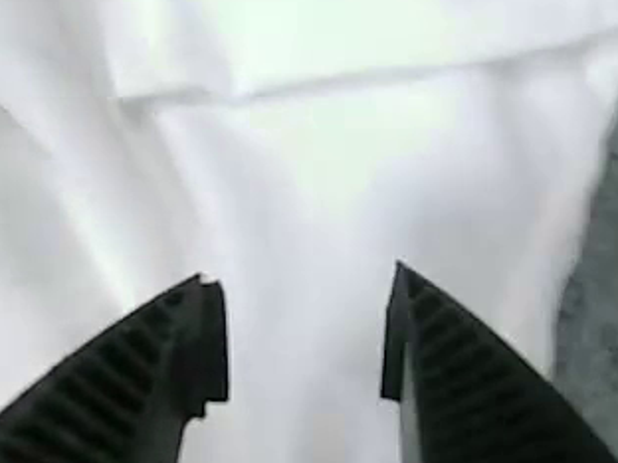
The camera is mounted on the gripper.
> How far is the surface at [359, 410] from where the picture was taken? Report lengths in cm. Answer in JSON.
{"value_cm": 22.1}
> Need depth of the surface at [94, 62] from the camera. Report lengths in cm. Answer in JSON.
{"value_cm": 19.1}
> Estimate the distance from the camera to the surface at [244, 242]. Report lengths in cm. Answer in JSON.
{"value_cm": 20.4}
